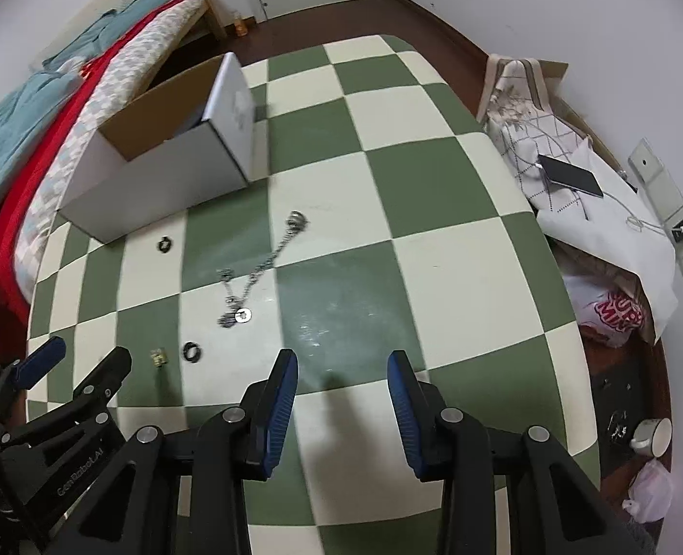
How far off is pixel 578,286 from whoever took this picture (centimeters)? 45.6 centimeters from the camera.
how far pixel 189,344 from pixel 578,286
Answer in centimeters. Best guess: 63.9 centimeters.
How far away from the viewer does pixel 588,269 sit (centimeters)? 42.4 centimeters or so.
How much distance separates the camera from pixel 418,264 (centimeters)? The camera is 17.4 centimeters from pixel 418,264.
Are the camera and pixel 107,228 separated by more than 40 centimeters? no
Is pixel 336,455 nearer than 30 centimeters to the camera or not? yes
